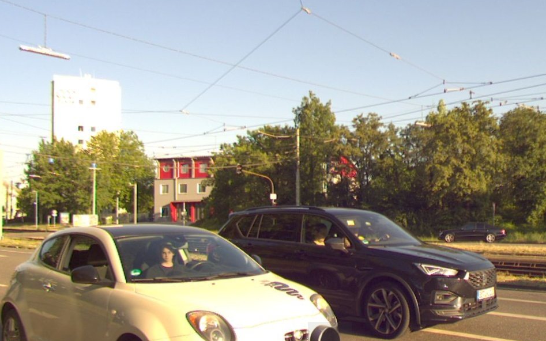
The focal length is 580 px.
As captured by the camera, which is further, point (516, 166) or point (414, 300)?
point (516, 166)

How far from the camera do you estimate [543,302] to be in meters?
9.50

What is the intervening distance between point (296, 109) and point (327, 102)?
13.4 ft

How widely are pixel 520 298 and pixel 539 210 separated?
39061 mm

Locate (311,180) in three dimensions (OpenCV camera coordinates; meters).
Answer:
(4.24, 0.98, 62.99)

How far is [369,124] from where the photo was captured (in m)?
56.5

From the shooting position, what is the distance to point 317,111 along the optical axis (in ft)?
208

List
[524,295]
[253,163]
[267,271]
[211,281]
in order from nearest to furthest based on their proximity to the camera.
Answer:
[211,281] → [267,271] → [524,295] → [253,163]

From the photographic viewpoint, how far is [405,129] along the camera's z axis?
200ft

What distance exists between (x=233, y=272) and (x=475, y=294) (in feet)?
12.1

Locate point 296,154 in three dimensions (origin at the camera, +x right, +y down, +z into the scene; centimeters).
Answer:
(259, -166, 6206)

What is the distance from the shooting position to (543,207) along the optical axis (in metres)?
45.5

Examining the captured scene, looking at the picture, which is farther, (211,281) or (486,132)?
(486,132)

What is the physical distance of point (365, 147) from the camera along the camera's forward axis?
56853 mm

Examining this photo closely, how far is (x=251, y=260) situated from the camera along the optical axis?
5.72 meters

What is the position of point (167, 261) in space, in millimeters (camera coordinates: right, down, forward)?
(-1092, 943, 6301)

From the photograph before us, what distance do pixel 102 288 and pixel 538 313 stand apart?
6.68 meters

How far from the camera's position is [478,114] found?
1788 inches

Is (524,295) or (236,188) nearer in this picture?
(524,295)

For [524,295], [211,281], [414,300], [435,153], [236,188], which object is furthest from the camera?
[236,188]

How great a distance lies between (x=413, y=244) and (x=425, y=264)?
1.39m

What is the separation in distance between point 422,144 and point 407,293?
50.6 meters

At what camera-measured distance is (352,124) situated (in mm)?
56934
